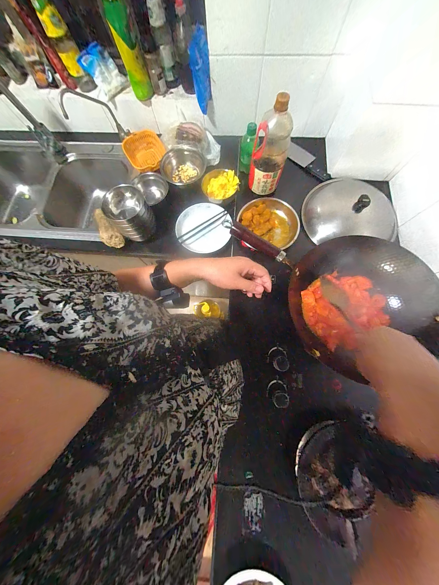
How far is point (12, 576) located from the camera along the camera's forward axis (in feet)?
0.306

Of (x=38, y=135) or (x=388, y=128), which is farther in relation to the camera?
(x=38, y=135)

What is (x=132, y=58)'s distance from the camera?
0.613 m

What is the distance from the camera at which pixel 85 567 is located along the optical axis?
0.333 ft

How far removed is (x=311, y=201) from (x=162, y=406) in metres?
0.796

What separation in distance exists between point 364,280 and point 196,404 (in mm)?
545

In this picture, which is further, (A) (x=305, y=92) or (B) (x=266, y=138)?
(A) (x=305, y=92)

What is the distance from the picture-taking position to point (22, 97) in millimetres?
731

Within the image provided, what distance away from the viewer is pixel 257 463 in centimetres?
52.3

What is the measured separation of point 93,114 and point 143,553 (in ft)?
4.055

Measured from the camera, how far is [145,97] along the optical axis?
70.3 cm

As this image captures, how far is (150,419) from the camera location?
0.570ft

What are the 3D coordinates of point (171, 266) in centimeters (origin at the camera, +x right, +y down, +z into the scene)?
(-9.0, -4.8, 35.1)

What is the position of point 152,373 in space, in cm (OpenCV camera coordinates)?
(-7.7, 9.2, 21.5)

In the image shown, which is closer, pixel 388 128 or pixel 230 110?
pixel 388 128

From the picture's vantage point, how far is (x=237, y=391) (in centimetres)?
37.7

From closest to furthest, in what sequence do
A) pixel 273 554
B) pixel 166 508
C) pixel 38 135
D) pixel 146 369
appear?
pixel 166 508 → pixel 146 369 → pixel 273 554 → pixel 38 135

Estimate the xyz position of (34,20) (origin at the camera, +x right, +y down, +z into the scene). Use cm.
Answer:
(-58.5, -85.9, 59.7)

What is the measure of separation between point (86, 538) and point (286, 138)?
0.760 meters

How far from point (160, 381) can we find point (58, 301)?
135 millimetres

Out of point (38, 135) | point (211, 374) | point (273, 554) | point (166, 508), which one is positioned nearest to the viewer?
point (166, 508)

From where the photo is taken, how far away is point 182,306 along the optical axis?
0.386m

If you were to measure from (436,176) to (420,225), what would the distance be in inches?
8.82
